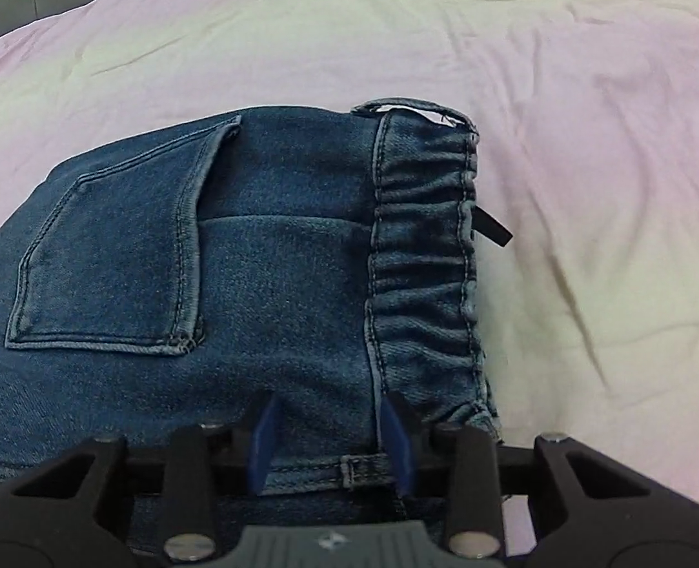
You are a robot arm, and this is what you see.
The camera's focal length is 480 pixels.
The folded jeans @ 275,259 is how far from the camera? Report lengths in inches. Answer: I'd estimate 6.5 inches.
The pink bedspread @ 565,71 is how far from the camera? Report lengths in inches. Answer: I'd estimate 12.8 inches.
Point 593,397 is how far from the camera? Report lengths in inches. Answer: I'd estimate 7.1 inches.
